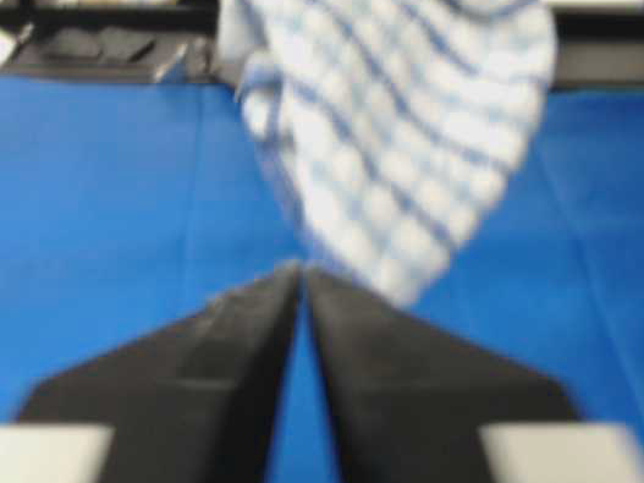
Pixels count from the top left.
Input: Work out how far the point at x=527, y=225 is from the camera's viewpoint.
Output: Approximately 593 millimeters
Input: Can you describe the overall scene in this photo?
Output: A white cloth with a blue checked pattern lies across the far part of a bright blue surface. Dark, blurry gripper fingers with pale parts at the outer corners reach in from the bottom. A dark strip and a pale edge run along the top of the view.
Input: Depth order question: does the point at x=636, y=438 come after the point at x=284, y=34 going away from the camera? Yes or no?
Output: Yes
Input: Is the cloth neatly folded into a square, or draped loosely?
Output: It is draped loosely.
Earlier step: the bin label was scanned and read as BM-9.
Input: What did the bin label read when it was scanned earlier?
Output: The bin label read BM-9.
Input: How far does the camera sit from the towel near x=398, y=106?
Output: Approximately 231 millimeters
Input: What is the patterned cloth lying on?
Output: It is lying on the blue surface, and it also extends over the dark edge at the back.
